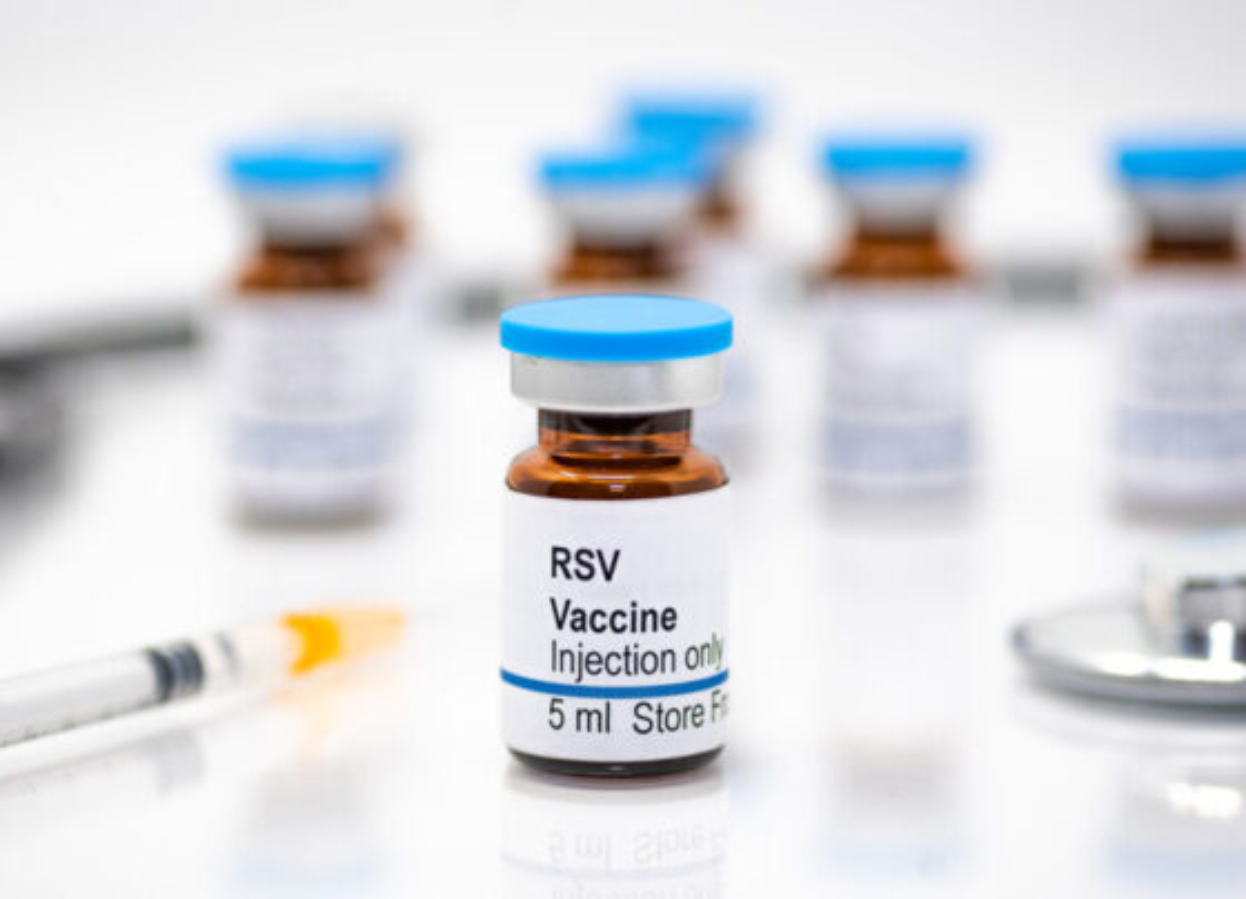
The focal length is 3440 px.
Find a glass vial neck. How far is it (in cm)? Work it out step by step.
Position in the image: (615, 432)
Opposite edges: (539, 432), (690, 435)
Size in pixels = √((690 − 539)² + (435 − 432)²) = 151 px
Real size ≈ 1.4 cm
Distance from the camera = focal length × real size ÷ size in pixels = 3440 × 1.4 ÷ 151 = 31.9 cm
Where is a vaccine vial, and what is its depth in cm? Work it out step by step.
Position in the image: (617, 539)
Opposite edges: (612, 775), (617, 294)
Size in pixels = √((617 − 612)² + (775 − 294)²) = 481 px
Real size ≈ 4.4 cm
Distance from the camera = focal length × real size ÷ size in pixels = 3440 × 4.4 ÷ 481 = 31.5 cm
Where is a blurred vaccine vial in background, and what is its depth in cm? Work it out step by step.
Position in the image: (314, 328)
Opposite edges: (310, 519), (319, 136)
Size in pixels = √((319 − 310)² + (519 − 136)²) = 383 px
Real size ≈ 4.7 cm
Distance from the camera = focal length × real size ÷ size in pixels = 3440 × 4.7 ÷ 383 = 42.2 cm
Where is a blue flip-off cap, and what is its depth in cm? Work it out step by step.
Position in the image: (617, 328)
Opposite edges: (501, 330), (730, 328)
Size in pixels = √((730 − 501)² + (330 − 328)²) = 229 px
Real size ≈ 2.1 cm
Distance from the camera = focal length × real size ÷ size in pixels = 3440 × 2.1 ÷ 229 = 31.5 cm
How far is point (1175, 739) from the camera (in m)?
0.336
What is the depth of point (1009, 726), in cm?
34.3
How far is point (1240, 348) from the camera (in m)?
0.421
